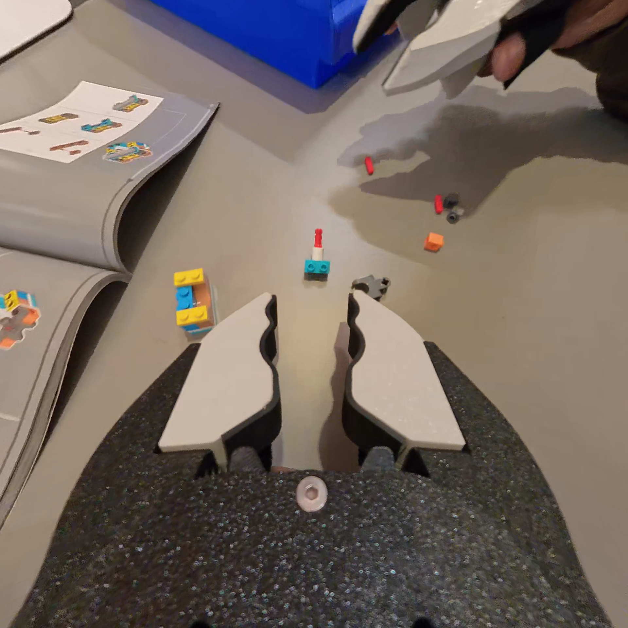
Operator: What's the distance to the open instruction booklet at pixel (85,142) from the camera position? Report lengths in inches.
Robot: 7.1 in
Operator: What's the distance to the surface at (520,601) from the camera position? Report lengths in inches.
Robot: 1.5 in
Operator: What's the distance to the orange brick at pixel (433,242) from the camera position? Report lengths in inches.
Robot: 7.2 in
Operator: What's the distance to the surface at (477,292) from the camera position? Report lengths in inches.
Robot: 7.1 in
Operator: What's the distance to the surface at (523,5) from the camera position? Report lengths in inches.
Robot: 4.8 in
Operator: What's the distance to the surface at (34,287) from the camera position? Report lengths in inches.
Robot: 5.5 in
